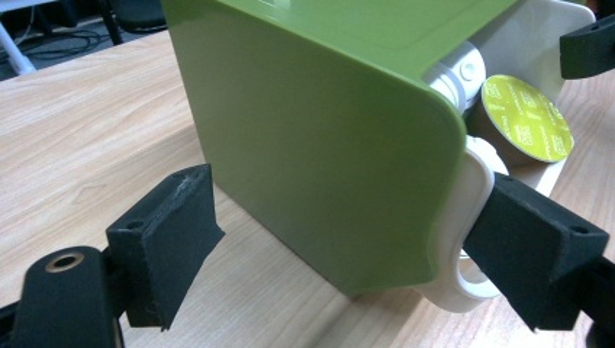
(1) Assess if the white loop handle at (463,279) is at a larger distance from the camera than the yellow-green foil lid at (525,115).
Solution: No
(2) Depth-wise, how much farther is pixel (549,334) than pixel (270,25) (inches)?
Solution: 2.4 in
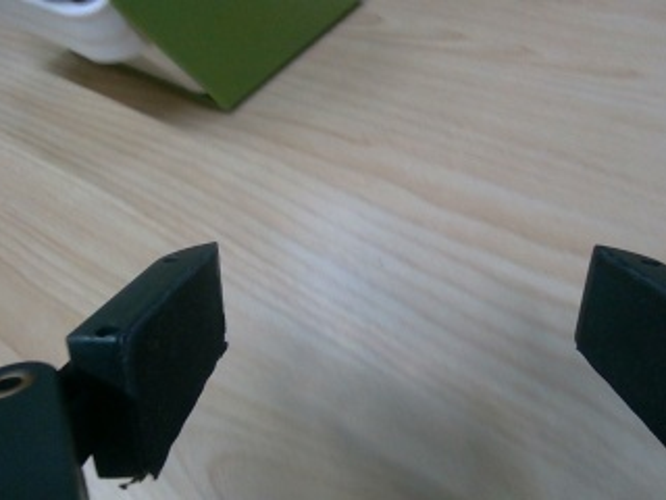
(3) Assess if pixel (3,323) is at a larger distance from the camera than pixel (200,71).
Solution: No
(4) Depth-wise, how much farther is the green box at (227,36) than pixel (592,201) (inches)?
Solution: 1.3 in
